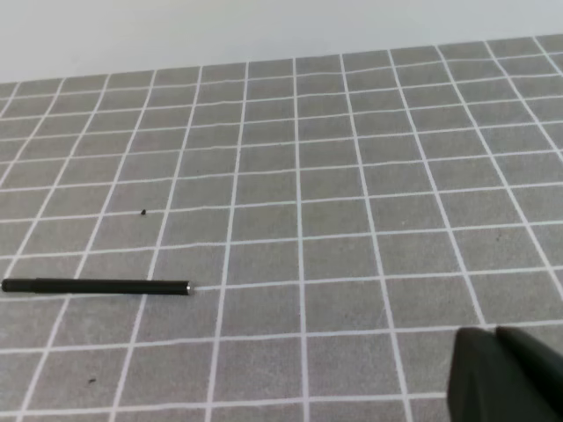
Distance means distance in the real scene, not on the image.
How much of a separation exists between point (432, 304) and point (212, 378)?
0.451ft

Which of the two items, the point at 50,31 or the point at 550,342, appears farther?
the point at 50,31

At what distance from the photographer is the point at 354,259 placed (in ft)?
1.166

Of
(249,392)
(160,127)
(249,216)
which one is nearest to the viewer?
(249,392)

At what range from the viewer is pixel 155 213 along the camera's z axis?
0.401 m

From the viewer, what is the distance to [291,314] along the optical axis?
0.323 m

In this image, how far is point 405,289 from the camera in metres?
0.334

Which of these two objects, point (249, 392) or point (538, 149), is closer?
point (249, 392)

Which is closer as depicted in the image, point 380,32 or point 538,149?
point 538,149

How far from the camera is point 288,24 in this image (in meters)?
0.557

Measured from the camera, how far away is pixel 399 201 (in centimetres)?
39.8

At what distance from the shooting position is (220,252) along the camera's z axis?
36.7cm

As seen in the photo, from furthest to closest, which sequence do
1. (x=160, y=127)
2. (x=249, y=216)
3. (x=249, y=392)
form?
(x=160, y=127)
(x=249, y=216)
(x=249, y=392)

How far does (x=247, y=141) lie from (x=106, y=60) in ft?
0.676

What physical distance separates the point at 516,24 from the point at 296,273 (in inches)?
16.82

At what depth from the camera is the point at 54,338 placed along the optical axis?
31.8 cm

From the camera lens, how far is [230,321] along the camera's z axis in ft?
1.056

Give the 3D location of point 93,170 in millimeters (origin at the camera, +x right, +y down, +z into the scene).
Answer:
(-148, -46, 445)

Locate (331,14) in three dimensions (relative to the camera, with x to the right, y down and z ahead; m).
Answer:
(0.061, -0.219, 0.555)

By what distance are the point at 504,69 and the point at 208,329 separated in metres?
0.416

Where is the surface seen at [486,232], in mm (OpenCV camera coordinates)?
(147, 4, 368)

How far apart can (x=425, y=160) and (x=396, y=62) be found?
0.173 meters

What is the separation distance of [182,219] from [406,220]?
0.534ft
